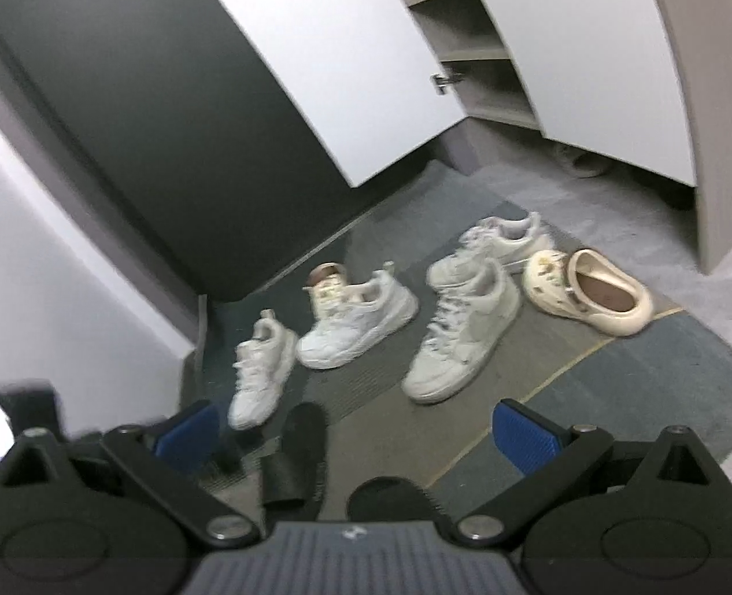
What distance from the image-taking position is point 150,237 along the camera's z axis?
1.249 meters

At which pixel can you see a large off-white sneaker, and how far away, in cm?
[465, 336], 70.7 cm

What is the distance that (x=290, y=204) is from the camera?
4.329ft

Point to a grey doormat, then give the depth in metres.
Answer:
(656,383), 0.520 metres

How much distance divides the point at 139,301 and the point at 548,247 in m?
1.083

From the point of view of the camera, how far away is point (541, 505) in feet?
0.202

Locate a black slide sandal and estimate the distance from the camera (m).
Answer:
(298, 458), 0.735 m

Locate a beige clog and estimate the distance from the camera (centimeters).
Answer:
(326,278), 107.8 centimeters

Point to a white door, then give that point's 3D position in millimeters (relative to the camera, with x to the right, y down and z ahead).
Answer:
[332,53], at (-81, -623, 975)

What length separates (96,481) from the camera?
0.246ft

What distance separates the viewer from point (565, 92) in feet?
2.147

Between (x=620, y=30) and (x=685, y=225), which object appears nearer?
(x=620, y=30)

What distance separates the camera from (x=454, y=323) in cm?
71.0

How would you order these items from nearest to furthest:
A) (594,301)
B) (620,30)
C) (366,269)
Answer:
(620,30), (594,301), (366,269)

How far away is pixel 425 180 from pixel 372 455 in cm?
92.2

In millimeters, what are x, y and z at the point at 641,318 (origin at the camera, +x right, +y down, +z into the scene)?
(428, 30, 572)

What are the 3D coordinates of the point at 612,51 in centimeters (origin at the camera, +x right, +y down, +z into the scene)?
(36.2, -36.2, 48.1)

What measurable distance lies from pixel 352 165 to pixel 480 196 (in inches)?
13.98

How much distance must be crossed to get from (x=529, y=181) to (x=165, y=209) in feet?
3.514

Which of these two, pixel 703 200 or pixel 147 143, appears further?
pixel 147 143

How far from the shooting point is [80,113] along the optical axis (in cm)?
101.1

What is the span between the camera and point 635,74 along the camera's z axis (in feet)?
1.548

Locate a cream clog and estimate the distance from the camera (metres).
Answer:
(590, 290), 0.648 metres
